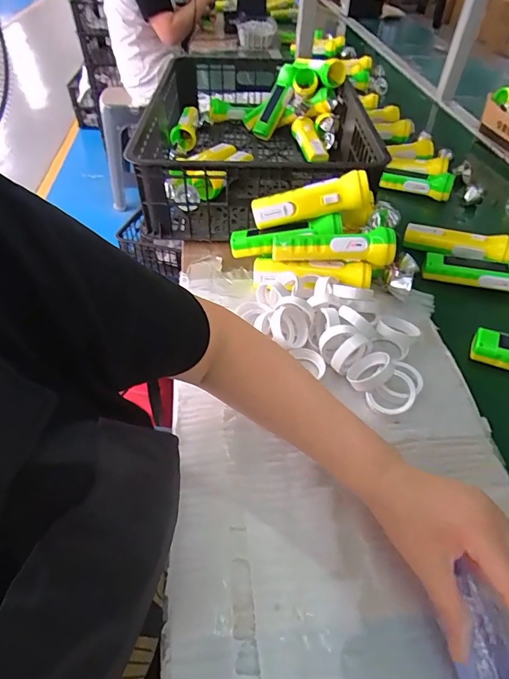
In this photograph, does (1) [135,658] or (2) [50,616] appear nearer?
(2) [50,616]

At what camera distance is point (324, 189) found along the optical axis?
1.806 feet

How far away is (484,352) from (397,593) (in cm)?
30.1

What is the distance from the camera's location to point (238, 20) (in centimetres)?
107.0

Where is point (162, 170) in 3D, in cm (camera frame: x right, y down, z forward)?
(-12.3, -22.6, 55.5)

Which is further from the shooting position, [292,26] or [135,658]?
[292,26]

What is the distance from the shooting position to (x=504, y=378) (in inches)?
21.20

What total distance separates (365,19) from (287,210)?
3.213 ft

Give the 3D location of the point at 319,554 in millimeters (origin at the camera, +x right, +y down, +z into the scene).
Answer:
(57, 189, 367)

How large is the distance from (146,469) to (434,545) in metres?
0.216

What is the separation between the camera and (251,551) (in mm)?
365

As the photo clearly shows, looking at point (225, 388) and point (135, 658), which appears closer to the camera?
point (135, 658)

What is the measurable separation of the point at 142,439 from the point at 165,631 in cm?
19.1

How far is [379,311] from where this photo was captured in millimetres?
548

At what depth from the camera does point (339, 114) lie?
2.559 feet

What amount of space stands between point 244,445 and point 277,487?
0.055 metres

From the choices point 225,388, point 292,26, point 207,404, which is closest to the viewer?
point 225,388

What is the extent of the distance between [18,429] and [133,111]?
1405mm

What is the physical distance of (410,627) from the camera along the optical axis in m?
0.331

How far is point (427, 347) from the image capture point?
52.8 centimetres

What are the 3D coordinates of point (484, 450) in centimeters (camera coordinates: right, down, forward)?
(23.9, 11.5, 43.1)

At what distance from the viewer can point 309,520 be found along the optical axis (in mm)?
386

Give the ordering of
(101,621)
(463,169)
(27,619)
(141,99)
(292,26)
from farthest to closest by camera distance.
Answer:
(141,99), (292,26), (463,169), (101,621), (27,619)
